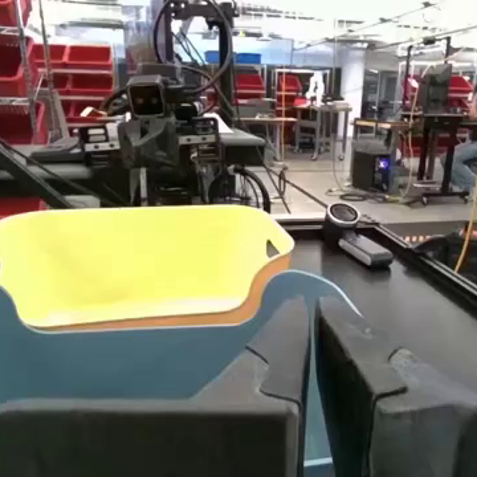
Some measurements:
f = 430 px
1. how much do we shift the wrist sideways to center the fingers on the yellow bin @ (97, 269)
Use centimeters. Number only. Count left as positive.
+20.6
2. The yellow bin: how far in front of the fingers, along the direction the hand points (centimeters)? Number only.
36.2
